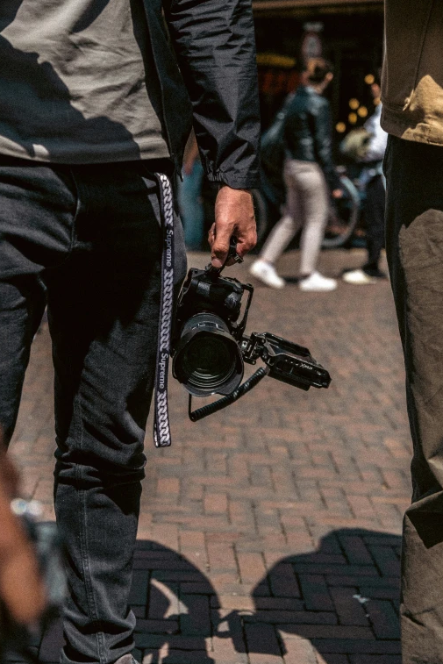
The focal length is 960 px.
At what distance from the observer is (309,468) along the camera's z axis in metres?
4.00

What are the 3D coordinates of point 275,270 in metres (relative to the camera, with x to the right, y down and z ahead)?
(0.53, -0.60, 9.29)

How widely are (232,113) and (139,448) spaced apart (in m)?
0.74

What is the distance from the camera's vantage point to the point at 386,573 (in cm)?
304

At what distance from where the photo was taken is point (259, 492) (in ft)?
12.2

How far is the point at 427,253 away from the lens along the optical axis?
200 centimetres

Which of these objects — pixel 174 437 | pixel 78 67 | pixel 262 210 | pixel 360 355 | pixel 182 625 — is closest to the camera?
pixel 78 67

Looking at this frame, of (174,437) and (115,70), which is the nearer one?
(115,70)

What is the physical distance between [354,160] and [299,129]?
11.8 ft

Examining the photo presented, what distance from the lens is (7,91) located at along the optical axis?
175cm

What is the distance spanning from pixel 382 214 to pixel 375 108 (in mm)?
4494

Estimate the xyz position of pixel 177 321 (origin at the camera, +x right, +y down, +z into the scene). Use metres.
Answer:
(-0.10, -0.02, 2.08)

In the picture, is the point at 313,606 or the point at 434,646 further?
the point at 313,606

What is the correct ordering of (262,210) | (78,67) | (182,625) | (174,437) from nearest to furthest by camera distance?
1. (78,67)
2. (182,625)
3. (174,437)
4. (262,210)

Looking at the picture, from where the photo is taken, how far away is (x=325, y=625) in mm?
2704

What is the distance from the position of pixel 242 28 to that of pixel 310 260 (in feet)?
20.8

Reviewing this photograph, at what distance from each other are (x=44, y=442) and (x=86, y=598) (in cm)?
221

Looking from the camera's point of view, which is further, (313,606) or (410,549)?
(313,606)

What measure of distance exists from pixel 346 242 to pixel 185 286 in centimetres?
881

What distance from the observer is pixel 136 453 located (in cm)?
209

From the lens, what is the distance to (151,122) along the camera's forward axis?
1922mm

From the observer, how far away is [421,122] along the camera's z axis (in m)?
1.93

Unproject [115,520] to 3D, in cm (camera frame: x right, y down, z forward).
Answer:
(-23, 42, 211)
